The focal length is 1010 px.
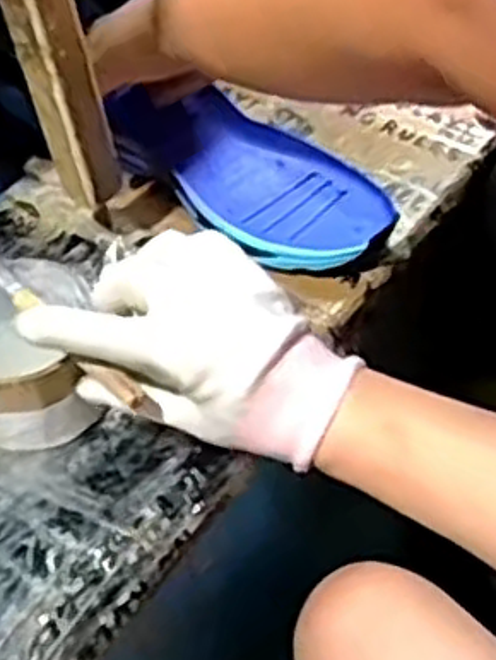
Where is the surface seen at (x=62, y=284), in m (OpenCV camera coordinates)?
(-0.092, -0.023, 0.516)

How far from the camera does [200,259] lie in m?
0.462

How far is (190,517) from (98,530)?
43 millimetres

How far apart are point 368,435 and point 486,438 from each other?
5.3 cm

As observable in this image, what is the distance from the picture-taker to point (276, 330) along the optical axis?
0.452 metres

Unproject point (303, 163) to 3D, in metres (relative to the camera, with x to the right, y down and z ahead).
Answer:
(0.034, -0.099, 0.602)

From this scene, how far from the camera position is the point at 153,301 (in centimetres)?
45.0

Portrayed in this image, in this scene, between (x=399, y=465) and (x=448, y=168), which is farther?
(x=448, y=168)

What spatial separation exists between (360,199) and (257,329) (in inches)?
6.41

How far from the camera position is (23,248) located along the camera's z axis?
0.594 meters

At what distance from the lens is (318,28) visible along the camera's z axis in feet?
1.351

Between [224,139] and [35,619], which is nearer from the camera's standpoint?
[35,619]

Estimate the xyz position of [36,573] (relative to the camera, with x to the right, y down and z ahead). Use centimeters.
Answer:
(-9.4, 10.9, 46.3)

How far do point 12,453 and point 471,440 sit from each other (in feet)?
0.741

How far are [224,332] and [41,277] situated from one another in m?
0.118

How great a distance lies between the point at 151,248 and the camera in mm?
461

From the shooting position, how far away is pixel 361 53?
1.315ft

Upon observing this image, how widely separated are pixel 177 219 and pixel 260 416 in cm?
19.8

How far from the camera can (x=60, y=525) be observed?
18.78 inches

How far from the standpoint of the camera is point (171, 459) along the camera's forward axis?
49.9cm
